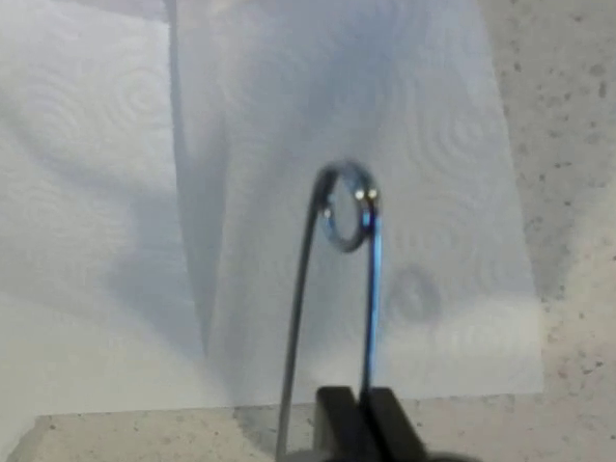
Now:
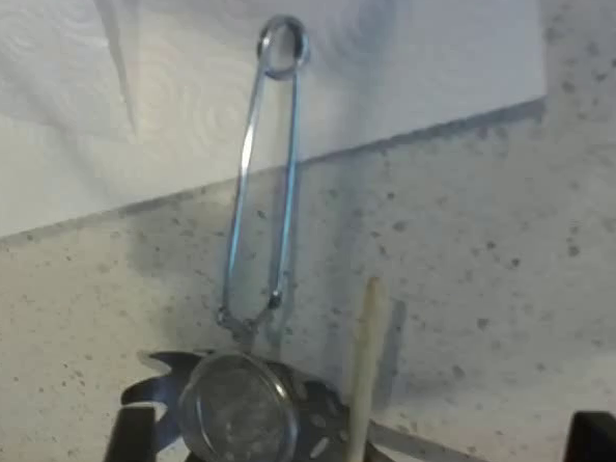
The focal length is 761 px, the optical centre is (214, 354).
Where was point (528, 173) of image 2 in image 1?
[529, 425]
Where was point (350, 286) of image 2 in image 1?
out of view
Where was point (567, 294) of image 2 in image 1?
out of view
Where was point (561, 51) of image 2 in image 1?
[558, 351]
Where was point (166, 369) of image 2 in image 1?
out of view
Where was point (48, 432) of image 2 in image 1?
out of view
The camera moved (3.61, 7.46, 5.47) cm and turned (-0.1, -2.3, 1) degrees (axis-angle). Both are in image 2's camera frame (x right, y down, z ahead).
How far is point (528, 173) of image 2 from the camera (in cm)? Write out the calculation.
In image 1: (529, 425)
Lens distortion: small
Corrected for the turn = (529, 425) rotated by (0.1, 2.3, -1) degrees = (567, 419)
Shift in y = 419 - 173 = 246 px
Pixels from centre = 419 - 354 = 65 px
Depth = (focal length * move down - pixels from centre * move ahead) / shift = (761 * 7.46 - 65 * 5.47) / 246 = (5677.06 - 355.55) / 246 = 5321.51 / 246 = 21.6 cm
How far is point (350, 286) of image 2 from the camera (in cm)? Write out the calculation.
In image 1: out of view, so can't triangulate
Depth ≈ 26.0 cm
